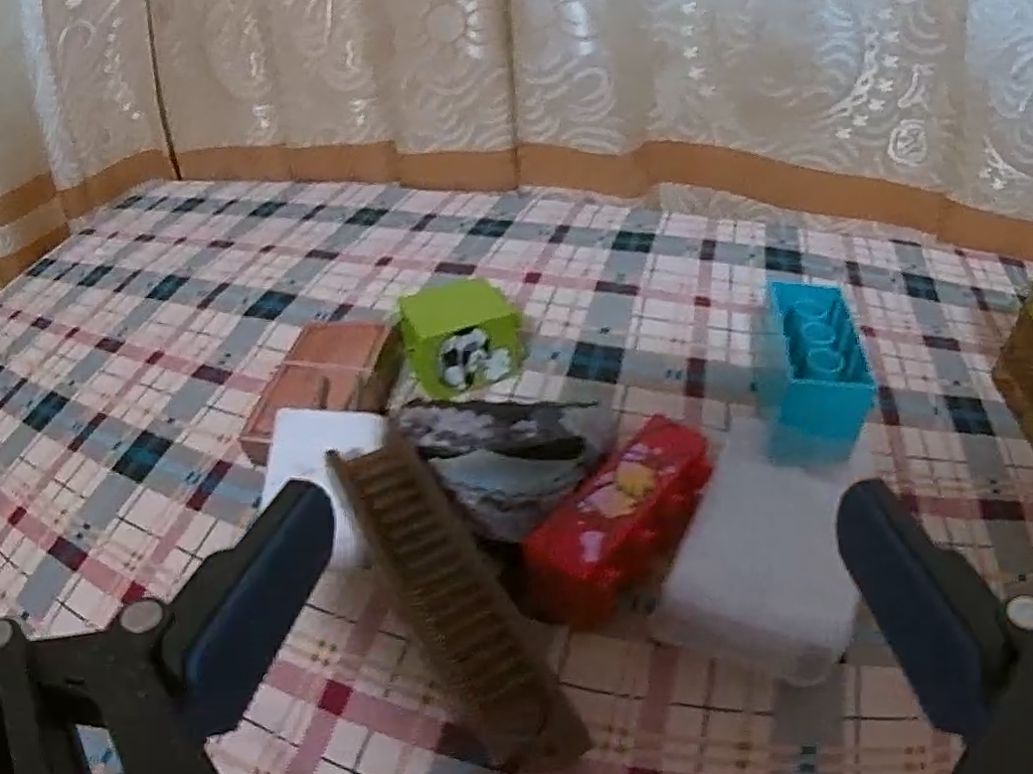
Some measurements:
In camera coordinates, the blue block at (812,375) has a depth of 0.191 metres.
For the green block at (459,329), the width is 0.044 metres.
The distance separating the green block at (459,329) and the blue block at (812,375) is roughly 0.125 metres.
